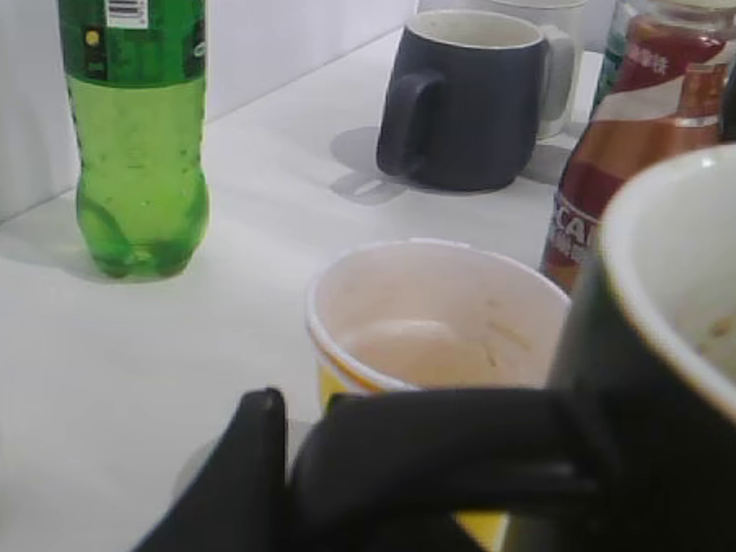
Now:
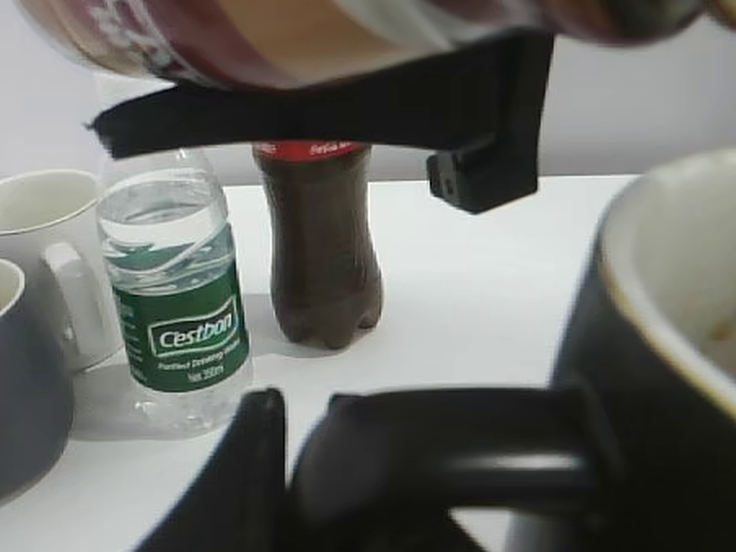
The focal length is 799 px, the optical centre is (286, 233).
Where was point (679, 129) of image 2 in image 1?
out of view
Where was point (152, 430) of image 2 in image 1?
hidden
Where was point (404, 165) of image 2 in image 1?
out of view
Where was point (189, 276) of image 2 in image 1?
hidden
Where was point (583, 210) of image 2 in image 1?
out of view
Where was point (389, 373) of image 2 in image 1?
out of view
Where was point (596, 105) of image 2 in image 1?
out of view
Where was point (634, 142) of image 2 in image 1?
out of view
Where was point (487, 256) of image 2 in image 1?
out of view
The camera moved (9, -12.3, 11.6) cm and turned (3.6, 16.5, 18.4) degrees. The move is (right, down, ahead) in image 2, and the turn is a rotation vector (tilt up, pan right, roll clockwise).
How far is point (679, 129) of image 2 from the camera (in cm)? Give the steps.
Match in image 1: out of view, so can't triangulate
Estimated depth ≈ 59.7 cm
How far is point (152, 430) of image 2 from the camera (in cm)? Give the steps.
Match in image 1: hidden, so can't triangulate
Estimated depth ≈ 39.2 cm
